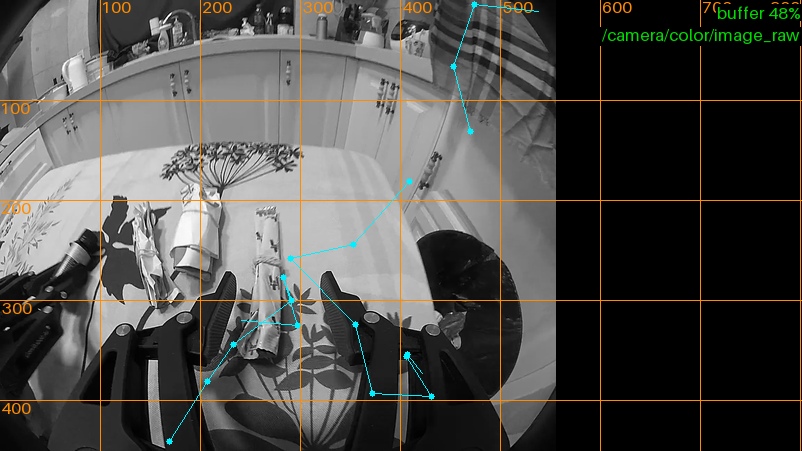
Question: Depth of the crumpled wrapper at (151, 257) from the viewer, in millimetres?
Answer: 133

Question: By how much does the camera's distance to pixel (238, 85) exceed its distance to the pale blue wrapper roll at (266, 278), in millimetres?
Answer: 659

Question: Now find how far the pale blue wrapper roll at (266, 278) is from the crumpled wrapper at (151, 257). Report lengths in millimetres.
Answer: 84

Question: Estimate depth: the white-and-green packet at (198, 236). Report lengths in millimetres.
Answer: 134

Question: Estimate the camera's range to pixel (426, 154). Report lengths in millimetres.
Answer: 461

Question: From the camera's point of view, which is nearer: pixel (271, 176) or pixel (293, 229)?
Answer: pixel (293, 229)

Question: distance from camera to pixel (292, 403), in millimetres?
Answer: 85

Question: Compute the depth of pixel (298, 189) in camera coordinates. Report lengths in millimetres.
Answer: 201

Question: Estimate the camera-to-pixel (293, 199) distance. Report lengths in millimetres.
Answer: 191

